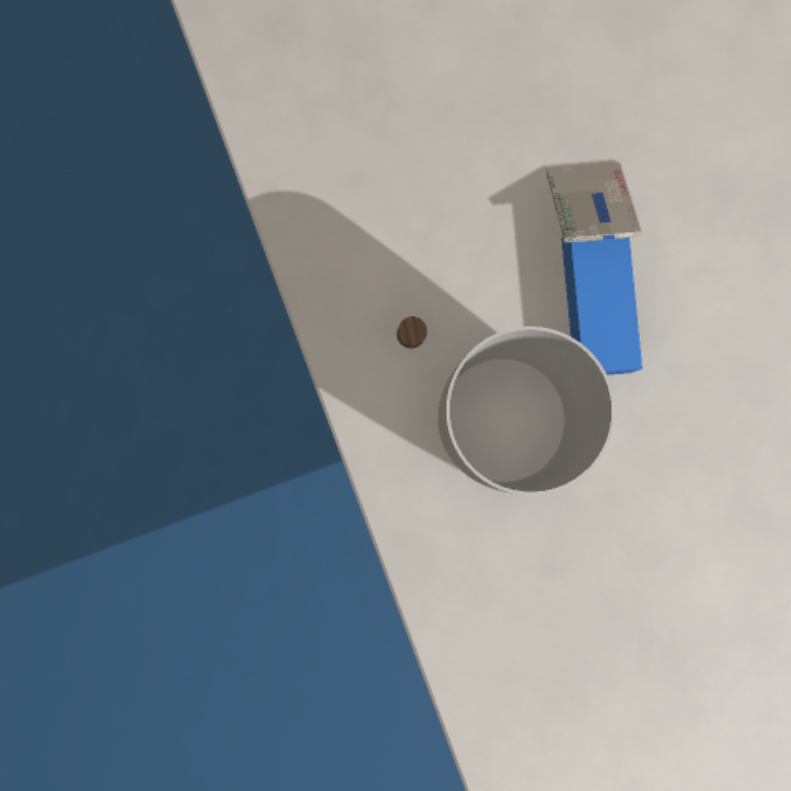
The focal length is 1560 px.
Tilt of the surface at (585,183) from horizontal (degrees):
41°
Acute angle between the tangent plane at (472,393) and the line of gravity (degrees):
90°
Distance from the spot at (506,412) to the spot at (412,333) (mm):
90 mm
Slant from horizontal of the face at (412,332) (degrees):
1°
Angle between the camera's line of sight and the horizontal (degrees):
86°
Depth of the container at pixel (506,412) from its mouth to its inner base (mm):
162 mm
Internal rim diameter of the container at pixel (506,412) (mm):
100 mm
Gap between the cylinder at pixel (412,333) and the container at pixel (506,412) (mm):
32 mm
